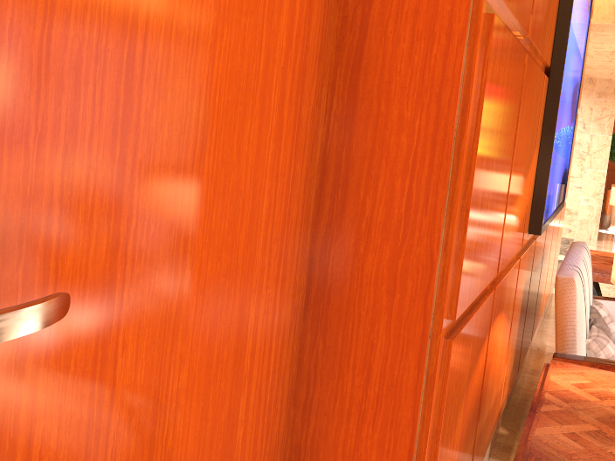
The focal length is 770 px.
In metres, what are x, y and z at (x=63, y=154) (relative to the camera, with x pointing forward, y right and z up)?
(1.01, -0.32, 0.10)

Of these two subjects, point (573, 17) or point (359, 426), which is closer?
point (359, 426)

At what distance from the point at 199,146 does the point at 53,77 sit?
41cm

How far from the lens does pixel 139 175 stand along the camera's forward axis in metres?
1.19

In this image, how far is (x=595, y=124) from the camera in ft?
43.2

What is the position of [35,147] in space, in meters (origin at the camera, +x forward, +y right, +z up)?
(0.96, -0.34, 0.10)

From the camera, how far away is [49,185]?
1.00 m

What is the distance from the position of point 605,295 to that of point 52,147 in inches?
325

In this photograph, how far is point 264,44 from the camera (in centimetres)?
153

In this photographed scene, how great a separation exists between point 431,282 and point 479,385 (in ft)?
2.88

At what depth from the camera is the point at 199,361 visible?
1484 mm

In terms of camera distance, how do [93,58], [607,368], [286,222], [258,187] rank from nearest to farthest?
[93,58] < [258,187] < [286,222] < [607,368]

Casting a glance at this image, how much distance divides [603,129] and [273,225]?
12.6 m

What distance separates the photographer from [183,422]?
57.5 inches

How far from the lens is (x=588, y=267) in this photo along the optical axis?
4580mm

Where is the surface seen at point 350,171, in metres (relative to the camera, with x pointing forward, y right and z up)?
(1.91, 0.11, 0.15)

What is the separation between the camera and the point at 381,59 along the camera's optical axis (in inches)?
72.9

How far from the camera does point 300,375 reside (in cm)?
201

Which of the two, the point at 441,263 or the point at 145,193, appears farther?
the point at 441,263

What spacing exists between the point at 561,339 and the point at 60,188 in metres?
3.18

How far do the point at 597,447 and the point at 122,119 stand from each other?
2024 millimetres

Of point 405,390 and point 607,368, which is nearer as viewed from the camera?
point 405,390

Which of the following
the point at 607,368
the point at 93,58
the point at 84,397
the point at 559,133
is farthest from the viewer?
the point at 559,133
